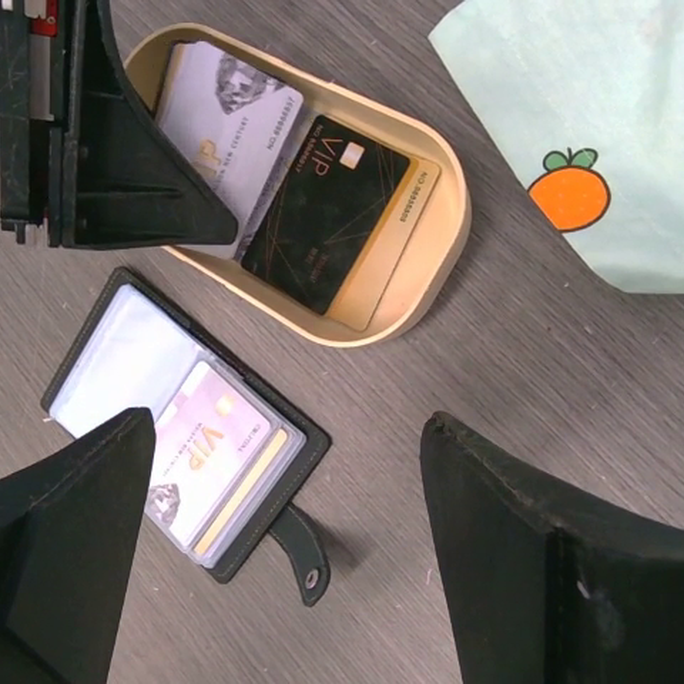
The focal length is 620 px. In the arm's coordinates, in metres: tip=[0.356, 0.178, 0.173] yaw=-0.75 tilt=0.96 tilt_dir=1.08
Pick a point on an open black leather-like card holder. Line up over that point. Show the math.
Open black leather-like card holder: at (183, 428)
Going straight down, the gripper lands at: (401, 400)
Error right in the picture ≈ -0.115 m
Error up in the picture ≈ -0.016 m
Picture right, in the arm's axes = (cos(yaw), sin(yaw)) = (cos(-0.75), sin(-0.75)) = (0.732, -0.682)
Picture up, in the arm's axes = (-sin(yaw), cos(yaw)) = (0.682, 0.732)
Move = error right * picture right + error up * picture up = -0.115 * (0.732, -0.682) + (-0.016) * (0.682, 0.732) = (-0.095, 0.067) m
Target = tip + move = (0.356, 0.178) + (-0.095, 0.067) = (0.261, 0.245) m
Length of the move = sqrt((-0.095)^2 + 0.067^2) = 0.116 m
Lined up before the move (within 0.02 m)? 0.116 >= 0.02, so no
